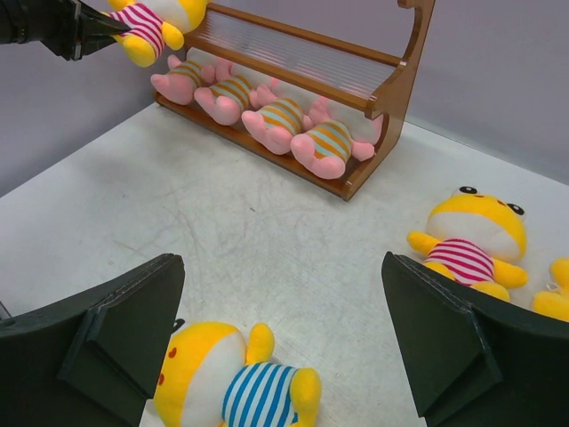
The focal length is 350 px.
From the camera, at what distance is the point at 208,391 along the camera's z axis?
338mm

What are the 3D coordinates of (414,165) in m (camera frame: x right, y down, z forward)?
(0.234, -0.084, 0.619)

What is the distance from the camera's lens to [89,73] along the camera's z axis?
2.194 feet

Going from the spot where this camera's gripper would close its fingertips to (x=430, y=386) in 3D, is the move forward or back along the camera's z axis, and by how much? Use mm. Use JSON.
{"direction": "back", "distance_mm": 45}

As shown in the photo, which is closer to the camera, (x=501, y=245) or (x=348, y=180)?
(x=501, y=245)

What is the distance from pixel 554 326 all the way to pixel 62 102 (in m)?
0.788

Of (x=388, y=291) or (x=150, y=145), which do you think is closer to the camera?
(x=388, y=291)

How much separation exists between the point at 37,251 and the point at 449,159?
0.708m

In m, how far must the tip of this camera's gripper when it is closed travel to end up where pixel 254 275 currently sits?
0.361

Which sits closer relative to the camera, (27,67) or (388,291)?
(388,291)

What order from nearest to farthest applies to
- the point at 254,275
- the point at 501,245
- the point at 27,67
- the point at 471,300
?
the point at 471,300
the point at 501,245
the point at 254,275
the point at 27,67

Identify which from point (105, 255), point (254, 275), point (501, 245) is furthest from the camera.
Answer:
point (105, 255)

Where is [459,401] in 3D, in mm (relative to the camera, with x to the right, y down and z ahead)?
(45, 48, 87)

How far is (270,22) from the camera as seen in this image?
0.641 m

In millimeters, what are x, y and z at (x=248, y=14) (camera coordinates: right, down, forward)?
(-66, -379, 667)

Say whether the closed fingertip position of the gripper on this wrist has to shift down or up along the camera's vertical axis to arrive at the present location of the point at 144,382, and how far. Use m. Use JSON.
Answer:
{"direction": "down", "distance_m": 0.036}

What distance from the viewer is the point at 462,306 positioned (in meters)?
0.087

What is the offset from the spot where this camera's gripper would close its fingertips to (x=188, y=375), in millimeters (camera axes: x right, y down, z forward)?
(-89, 141, 190)

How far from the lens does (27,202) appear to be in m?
0.617

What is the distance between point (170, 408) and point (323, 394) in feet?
0.553

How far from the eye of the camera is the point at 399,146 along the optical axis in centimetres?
65.1

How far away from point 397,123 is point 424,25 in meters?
0.160

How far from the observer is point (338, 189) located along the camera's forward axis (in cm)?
56.2

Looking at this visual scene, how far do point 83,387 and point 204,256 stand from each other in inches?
17.91

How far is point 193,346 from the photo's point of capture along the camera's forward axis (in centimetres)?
35.8

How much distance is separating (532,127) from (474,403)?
25.79 inches

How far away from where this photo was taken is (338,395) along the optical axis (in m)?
0.398
